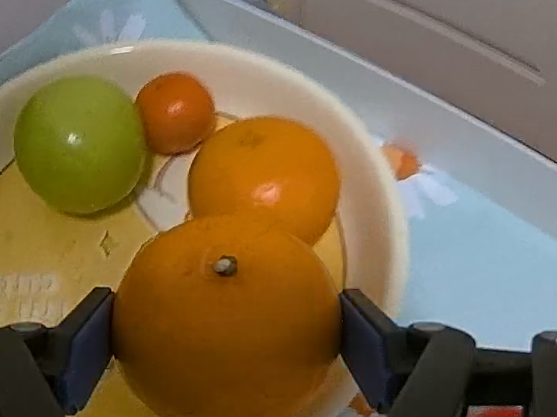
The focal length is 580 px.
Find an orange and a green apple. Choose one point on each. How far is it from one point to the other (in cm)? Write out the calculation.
Orange: pixel (264, 179), depth ≈ 20.7 cm
Green apple: pixel (81, 144), depth ≈ 21.7 cm
Difference in the image plane ≈ 7.0 cm
Depth difference = 21.7 - 20.7 = 1.0 cm
Straight-line distance = sqrt(difference in the image plane^2 + depth difference^2) = sqrt(7.0^2 + 1.0^2) = 7.1 cm
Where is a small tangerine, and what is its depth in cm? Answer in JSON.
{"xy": [175, 113], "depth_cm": 25.1}
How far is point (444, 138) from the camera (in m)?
0.25
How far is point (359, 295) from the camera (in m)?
0.13
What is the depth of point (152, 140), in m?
0.26
